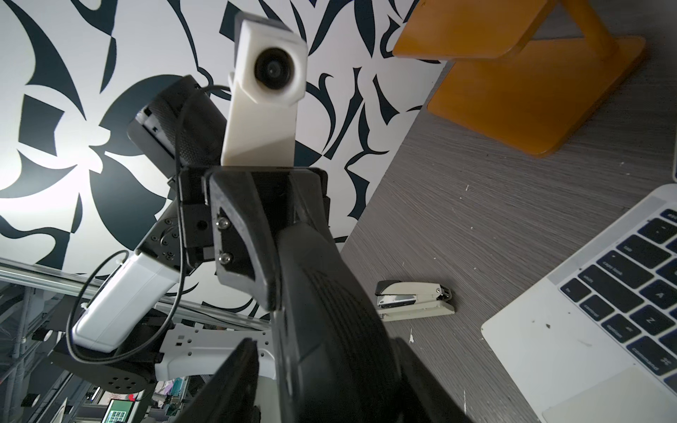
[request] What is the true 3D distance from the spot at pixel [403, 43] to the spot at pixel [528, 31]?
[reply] approx. 10.3 inches
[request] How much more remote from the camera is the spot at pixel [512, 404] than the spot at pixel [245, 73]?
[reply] approx. 5.1 inches
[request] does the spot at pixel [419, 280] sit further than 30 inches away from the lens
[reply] nope
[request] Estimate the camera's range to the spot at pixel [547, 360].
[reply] approx. 9.1 inches
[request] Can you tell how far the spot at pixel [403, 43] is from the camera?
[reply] approx. 17.2 inches
